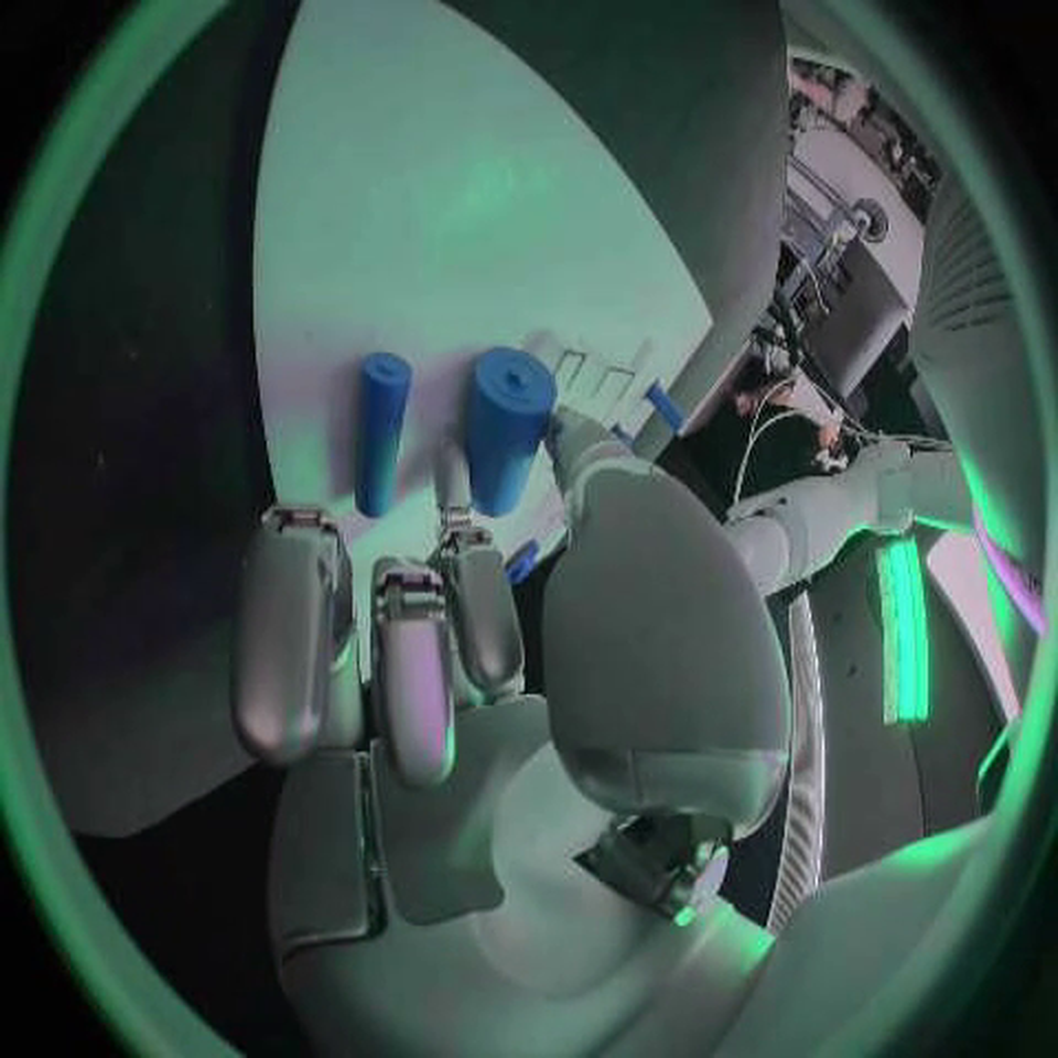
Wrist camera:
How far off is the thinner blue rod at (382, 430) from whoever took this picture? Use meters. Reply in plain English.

It's about 0.082 meters away.

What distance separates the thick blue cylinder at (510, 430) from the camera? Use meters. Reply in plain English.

It's roughly 0.105 meters from the lens.

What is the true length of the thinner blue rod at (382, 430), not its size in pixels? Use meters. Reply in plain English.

Best guess, 0.050 meters.

